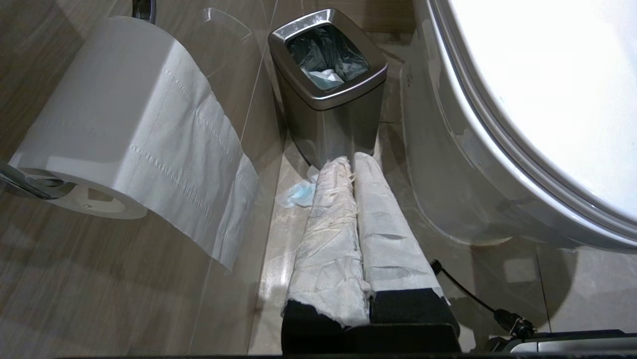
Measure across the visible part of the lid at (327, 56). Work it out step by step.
True size ≈ 18.4 cm
Opposite edges: (287, 81), (365, 34)
Apparent size = √((365 − 287)² + (81 − 34)²) = 91 px
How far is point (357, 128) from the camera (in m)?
0.694
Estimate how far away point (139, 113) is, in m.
0.176
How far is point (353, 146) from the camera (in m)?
0.745
